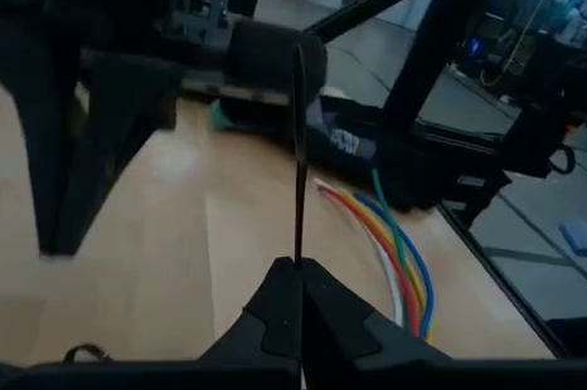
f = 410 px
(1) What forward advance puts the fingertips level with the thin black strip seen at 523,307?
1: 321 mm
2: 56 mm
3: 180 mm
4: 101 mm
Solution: 3
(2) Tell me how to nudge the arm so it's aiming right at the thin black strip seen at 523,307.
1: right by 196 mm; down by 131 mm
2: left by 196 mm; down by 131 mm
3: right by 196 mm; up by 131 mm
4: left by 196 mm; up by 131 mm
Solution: 1
